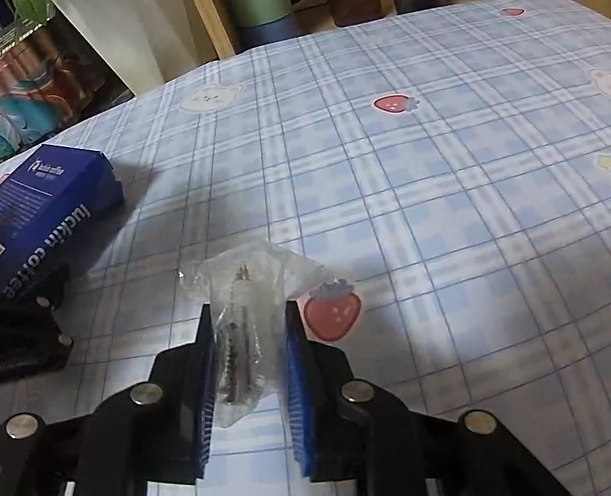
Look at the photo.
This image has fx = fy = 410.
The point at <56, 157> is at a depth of 10.2 in.
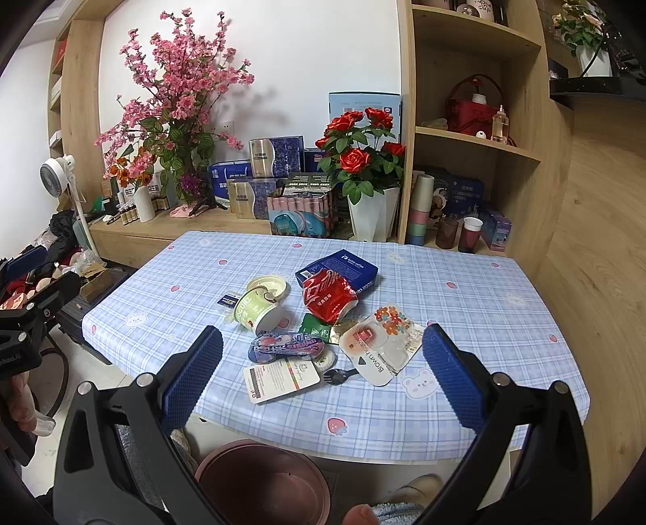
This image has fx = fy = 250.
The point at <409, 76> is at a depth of 19.0 in.
